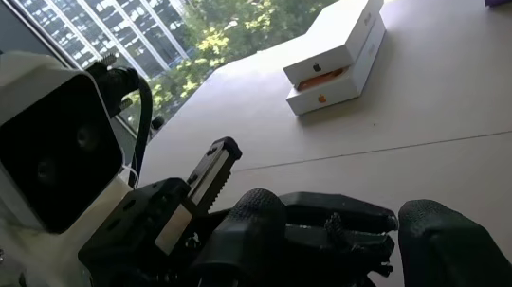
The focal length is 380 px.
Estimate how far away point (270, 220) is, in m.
0.091
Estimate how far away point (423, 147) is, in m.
0.294
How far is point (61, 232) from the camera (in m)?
0.119
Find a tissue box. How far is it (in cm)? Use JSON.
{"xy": [339, 85], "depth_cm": 40.9}
